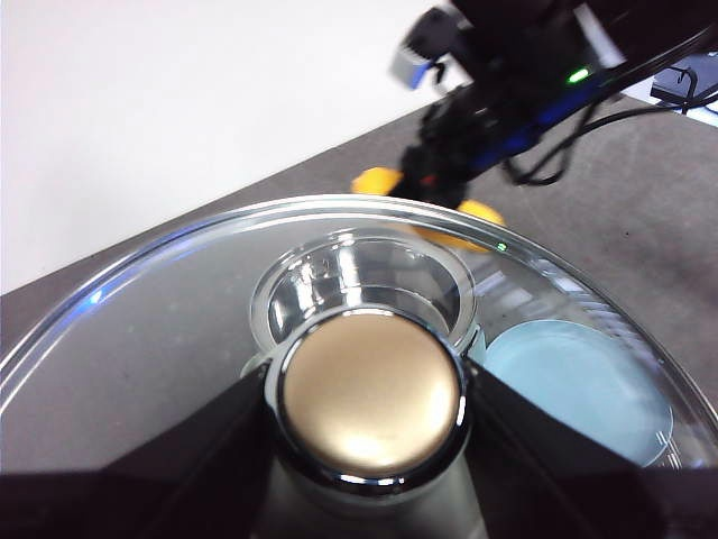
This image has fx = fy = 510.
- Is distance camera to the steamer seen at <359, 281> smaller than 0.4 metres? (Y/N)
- Y
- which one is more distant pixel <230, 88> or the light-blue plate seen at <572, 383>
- pixel <230, 88>
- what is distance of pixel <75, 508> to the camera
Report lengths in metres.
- 0.052 metres
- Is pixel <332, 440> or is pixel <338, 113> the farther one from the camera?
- pixel <338, 113>
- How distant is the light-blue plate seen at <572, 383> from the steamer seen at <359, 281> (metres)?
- 0.080 metres
